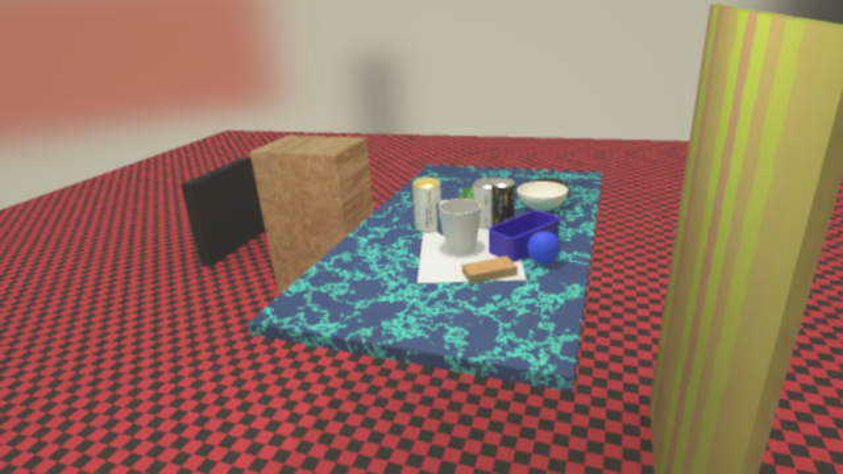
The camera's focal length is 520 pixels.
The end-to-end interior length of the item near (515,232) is 15.2 cm.
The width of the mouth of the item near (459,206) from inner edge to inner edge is 8.8 cm.
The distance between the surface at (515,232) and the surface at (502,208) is 6.5 cm.
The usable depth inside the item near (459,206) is 10.1 cm.
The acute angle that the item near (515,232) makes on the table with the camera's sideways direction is 37°.
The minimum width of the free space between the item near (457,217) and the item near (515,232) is 2.2 cm.
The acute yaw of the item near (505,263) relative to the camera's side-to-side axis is 15°.
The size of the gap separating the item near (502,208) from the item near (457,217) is 4.8 cm.
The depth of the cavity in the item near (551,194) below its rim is 4.4 cm.
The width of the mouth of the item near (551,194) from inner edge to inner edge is 12.1 cm.
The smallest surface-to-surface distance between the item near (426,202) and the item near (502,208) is 12.8 cm.
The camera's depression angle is 24°.
